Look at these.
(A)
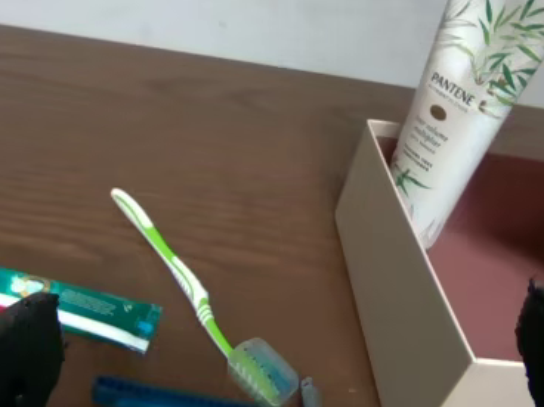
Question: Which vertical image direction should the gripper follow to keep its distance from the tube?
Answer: Up.

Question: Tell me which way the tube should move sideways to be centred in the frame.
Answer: Right.

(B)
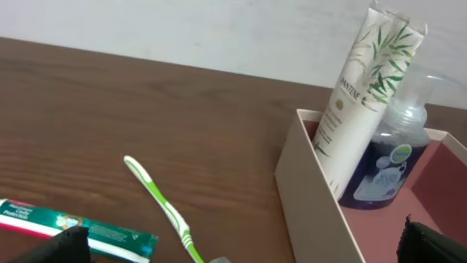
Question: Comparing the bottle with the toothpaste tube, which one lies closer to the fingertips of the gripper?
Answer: The toothpaste tube.

